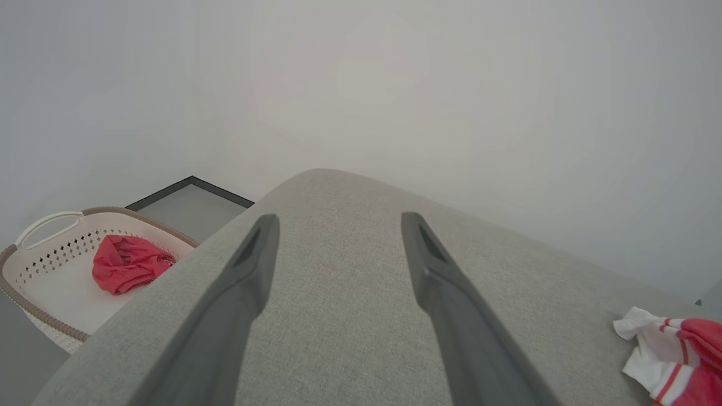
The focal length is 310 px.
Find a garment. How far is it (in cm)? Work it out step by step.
Position in the image: (132, 262)
Endpoints: (116, 295), (144, 239)
Apparent span = sqrt((144 - 116)**2 + (295 - 239)**2) = 63 px
Actual span ~ 11.7 cm
Distance from the camera = focal length * actual span / apparent span = 310 * 11.7 / 63 = 57.6 cm
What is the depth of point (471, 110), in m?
0.65
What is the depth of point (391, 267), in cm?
34.3
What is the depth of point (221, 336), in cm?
6.4
